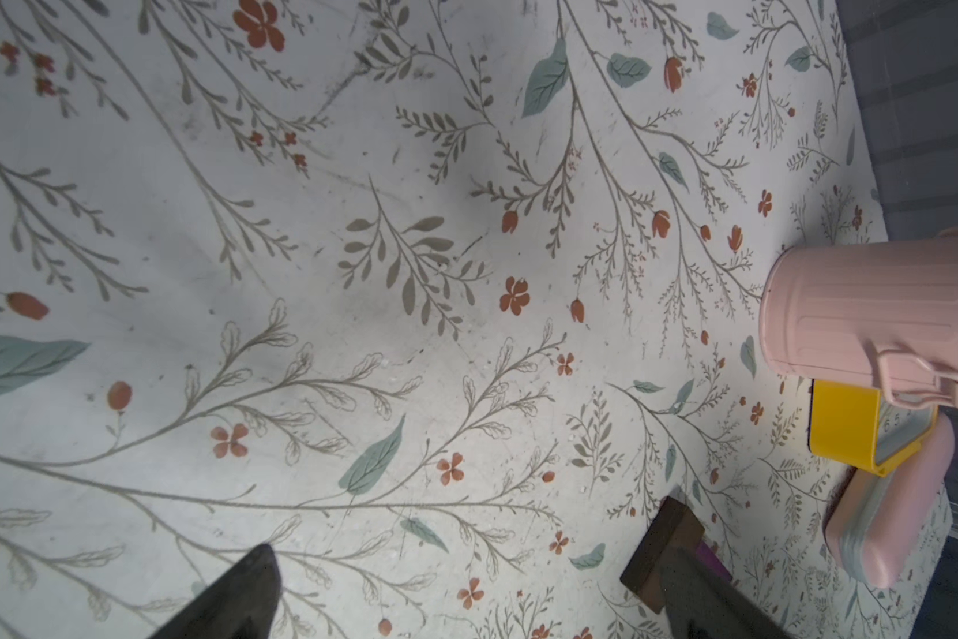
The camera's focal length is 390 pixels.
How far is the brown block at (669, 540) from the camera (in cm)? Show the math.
Real size ≈ 5.8 cm
Endpoints: (638, 597), (688, 508)
Apparent size = √((688 − 638)² + (597 − 508)²) = 102 px
Depth = focal length × real size / apparent size = 390 × 5.8 / 102 = 22.2 cm
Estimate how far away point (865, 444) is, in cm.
30.3
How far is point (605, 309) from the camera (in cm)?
20.8
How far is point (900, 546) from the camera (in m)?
0.35
